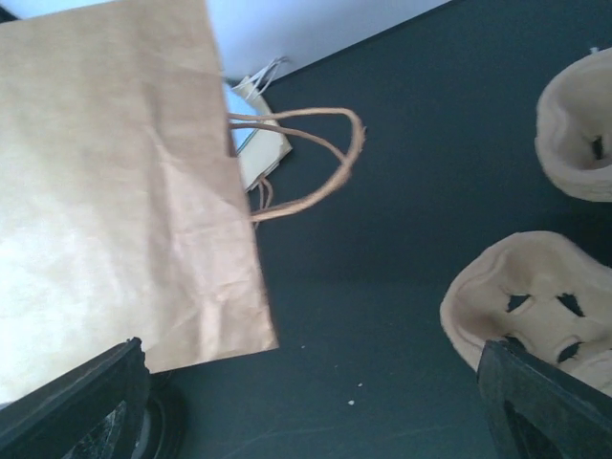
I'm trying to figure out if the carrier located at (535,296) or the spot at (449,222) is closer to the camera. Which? The carrier located at (535,296)
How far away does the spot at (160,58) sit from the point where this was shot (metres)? 0.244 m
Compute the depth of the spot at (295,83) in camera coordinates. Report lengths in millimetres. 629 mm
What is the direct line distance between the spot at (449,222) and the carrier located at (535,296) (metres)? 0.099 m
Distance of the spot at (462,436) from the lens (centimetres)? 27.4 cm
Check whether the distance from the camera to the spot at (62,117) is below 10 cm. No
